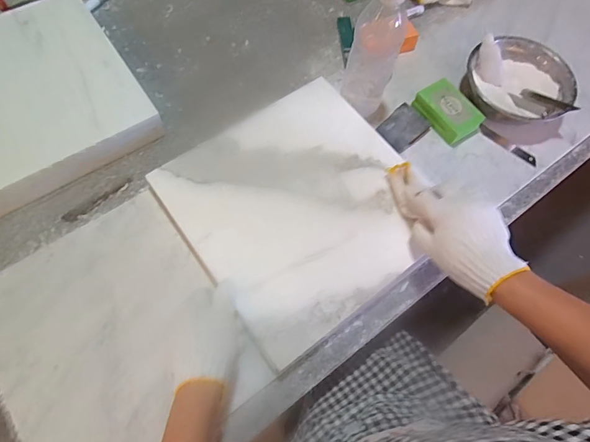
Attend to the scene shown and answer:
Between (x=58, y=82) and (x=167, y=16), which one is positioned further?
(x=167, y=16)

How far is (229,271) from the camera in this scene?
0.447 metres

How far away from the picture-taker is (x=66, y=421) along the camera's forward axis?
1.336ft

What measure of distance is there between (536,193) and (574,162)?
9.8 centimetres

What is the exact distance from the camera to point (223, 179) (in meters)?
0.500

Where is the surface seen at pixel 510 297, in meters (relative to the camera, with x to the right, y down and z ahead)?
(0.206, 0.073, 0.356)

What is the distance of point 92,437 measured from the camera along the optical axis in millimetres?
401

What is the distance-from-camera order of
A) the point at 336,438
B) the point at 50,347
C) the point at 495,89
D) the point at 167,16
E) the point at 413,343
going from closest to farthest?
1. the point at 336,438
2. the point at 50,347
3. the point at 413,343
4. the point at 495,89
5. the point at 167,16

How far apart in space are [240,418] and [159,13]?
0.662m

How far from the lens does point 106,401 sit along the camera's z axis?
0.414 m

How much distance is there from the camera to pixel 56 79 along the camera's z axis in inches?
21.24

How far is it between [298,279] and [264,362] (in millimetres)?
103

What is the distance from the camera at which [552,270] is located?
127.5 centimetres

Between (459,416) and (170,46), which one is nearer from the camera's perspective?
(459,416)

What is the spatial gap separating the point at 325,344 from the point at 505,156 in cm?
39.6

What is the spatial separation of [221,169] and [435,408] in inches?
15.76

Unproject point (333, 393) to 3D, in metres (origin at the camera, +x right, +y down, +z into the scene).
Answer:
(0.052, 0.235, 0.507)

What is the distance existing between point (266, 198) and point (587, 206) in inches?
51.71

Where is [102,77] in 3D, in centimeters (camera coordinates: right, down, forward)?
(-27.9, -20.7, 54.0)

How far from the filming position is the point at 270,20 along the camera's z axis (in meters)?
0.667

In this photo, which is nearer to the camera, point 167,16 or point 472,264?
point 472,264

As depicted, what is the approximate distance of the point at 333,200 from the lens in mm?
491

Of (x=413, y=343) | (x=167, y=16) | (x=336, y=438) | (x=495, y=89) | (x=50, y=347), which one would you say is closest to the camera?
(x=336, y=438)
